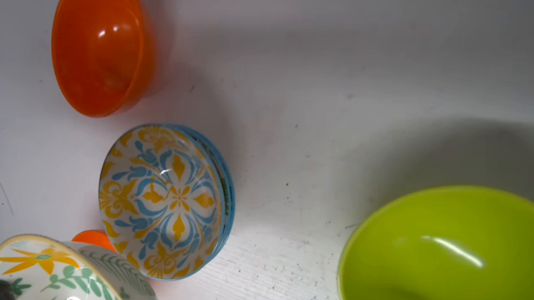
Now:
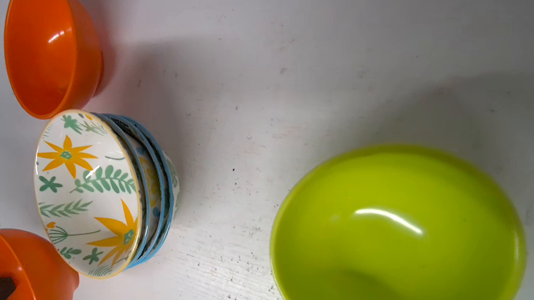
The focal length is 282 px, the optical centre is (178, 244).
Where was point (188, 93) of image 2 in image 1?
[245, 104]
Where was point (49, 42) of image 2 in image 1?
[99, 36]
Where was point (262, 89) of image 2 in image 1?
[326, 110]
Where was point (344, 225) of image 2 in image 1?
[399, 248]
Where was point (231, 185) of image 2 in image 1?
[282, 198]
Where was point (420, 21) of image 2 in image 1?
[492, 67]
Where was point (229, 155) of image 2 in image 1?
[284, 169]
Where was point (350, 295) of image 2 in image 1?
out of view
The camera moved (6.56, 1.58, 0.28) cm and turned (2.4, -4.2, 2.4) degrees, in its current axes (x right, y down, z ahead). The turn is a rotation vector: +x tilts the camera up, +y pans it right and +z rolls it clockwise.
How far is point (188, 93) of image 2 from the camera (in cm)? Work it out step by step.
In image 1: (245, 104)
Lens distortion: small, but non-square pixels can throw off triangulation
Depth: about 24.9 cm
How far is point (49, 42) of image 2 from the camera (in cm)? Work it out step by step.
In image 1: (99, 36)
Lens distortion: small, but non-square pixels can throw off triangulation
Depth: about 29.2 cm
